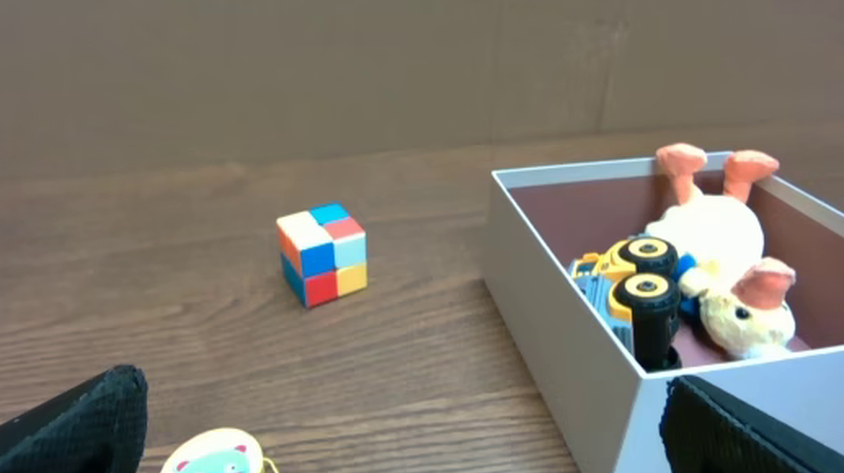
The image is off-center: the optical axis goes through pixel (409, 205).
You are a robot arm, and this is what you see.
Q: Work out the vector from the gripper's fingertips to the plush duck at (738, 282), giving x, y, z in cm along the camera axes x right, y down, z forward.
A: (20.4, 1.4, 22.8)
